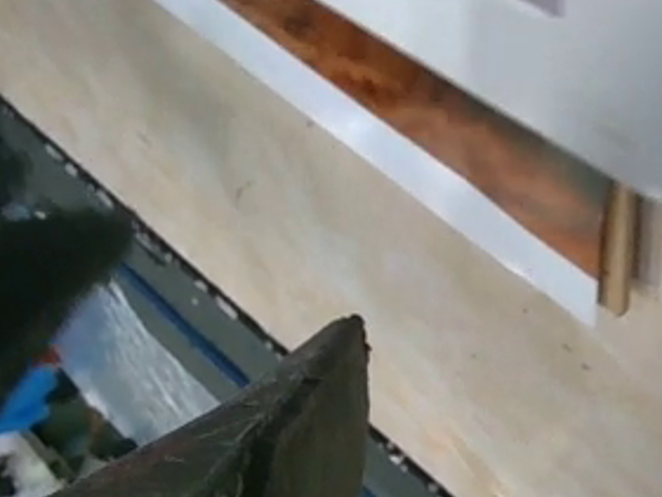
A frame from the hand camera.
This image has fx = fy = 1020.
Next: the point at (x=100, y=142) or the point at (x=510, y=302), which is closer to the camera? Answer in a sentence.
Of the point at (x=510, y=302) and the point at (x=100, y=142), the one nearer the lens is the point at (x=510, y=302).

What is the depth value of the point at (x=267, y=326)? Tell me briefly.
The depth of the point at (x=267, y=326) is 41.2 cm.

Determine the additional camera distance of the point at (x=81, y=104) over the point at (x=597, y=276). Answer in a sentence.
The camera's distance to the point at (x=81, y=104) is greater than its distance to the point at (x=597, y=276) by 25.2 cm.

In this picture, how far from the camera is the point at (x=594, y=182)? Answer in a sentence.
The camera is separated from the point at (x=594, y=182) by 16.2 cm.

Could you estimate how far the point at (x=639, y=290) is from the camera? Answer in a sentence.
From the viewpoint of this photo, the point at (x=639, y=290) is 18.2 cm away.

